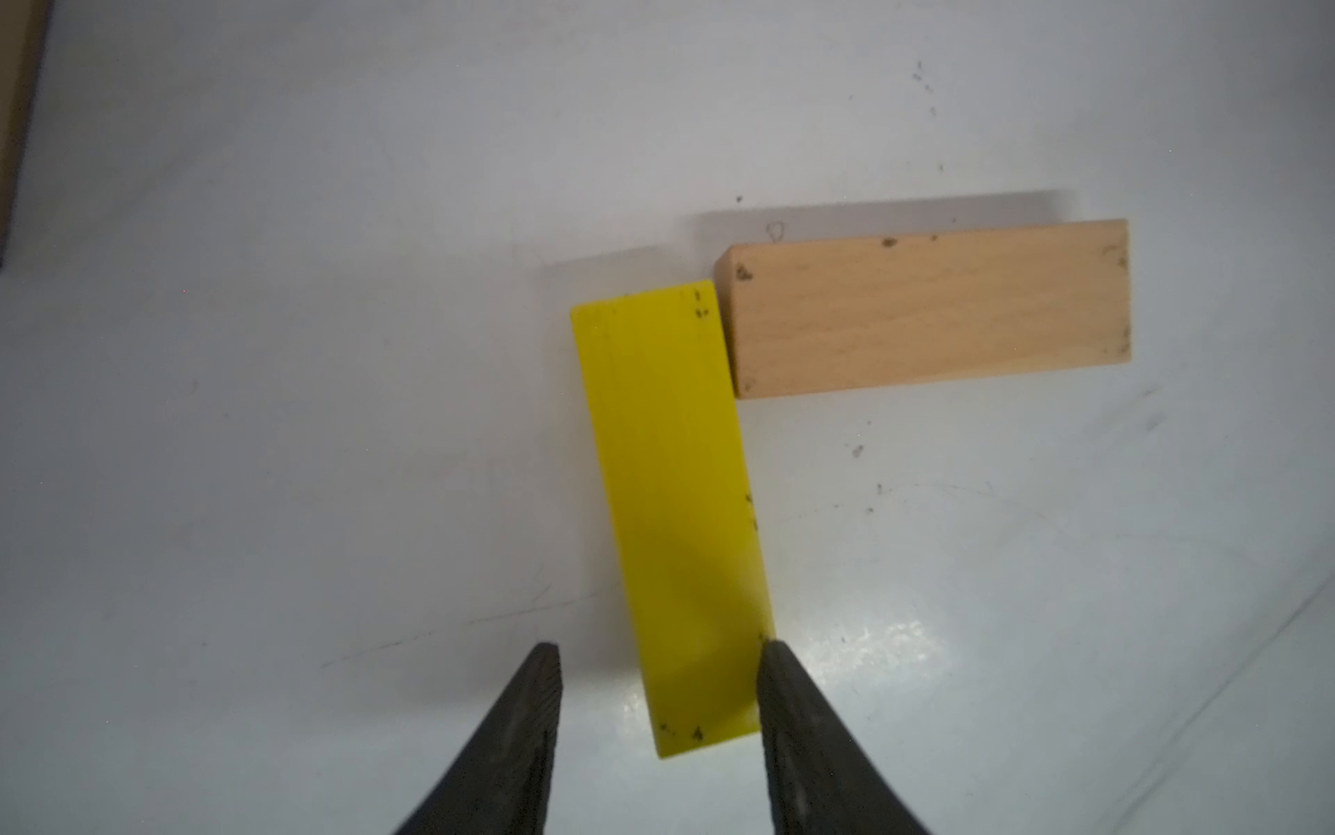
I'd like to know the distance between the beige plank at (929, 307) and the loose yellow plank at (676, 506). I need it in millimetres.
64mm.
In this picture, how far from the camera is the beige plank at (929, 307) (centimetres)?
9.6cm.
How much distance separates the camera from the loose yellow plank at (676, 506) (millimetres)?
93mm.
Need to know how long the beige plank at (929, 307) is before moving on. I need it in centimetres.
8.8cm.
